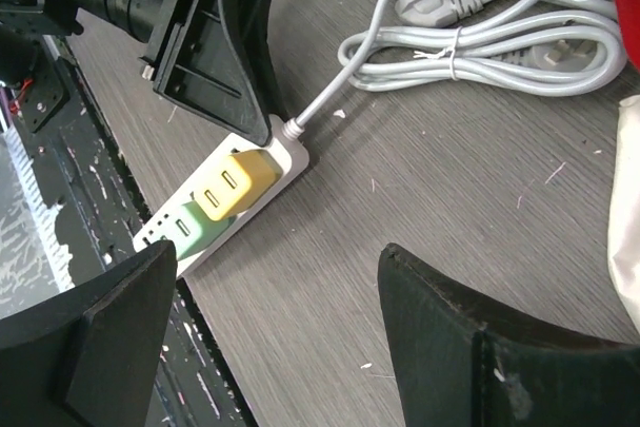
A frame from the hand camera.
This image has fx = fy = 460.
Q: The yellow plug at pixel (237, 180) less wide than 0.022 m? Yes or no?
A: no
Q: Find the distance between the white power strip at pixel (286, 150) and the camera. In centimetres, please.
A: 31.2
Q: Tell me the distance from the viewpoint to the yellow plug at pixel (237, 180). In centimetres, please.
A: 28.2
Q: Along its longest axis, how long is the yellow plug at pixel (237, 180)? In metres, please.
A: 0.056
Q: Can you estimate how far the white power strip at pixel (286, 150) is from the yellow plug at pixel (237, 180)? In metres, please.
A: 0.048
